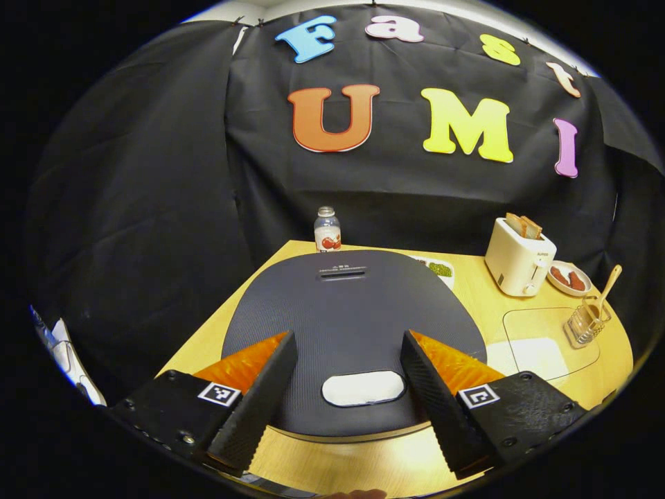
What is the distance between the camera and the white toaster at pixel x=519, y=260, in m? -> 0.364m
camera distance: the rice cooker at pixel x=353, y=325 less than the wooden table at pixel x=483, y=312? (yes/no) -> Yes
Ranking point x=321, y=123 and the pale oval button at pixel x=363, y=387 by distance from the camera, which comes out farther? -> Point x=321, y=123
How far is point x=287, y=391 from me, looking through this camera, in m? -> 0.106m
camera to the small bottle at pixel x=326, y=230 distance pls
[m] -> 0.484m
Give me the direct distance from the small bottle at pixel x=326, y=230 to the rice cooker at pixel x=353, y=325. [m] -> 0.346m
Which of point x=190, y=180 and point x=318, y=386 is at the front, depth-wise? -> Point x=318, y=386
